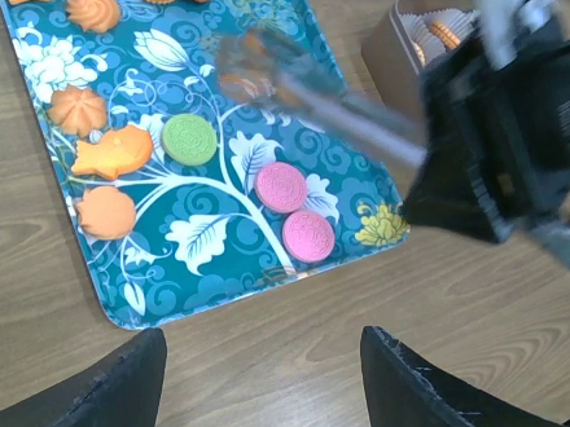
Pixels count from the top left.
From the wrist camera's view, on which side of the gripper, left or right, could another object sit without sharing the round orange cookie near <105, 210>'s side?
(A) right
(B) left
(A) right

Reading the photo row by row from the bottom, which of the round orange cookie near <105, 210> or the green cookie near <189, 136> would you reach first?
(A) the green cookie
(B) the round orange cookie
(B) the round orange cookie

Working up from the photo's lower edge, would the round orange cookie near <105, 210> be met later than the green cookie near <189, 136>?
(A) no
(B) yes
(A) no

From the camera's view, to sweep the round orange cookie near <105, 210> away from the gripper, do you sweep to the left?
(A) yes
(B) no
(A) yes

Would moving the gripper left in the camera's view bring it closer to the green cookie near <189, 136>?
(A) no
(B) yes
(B) yes

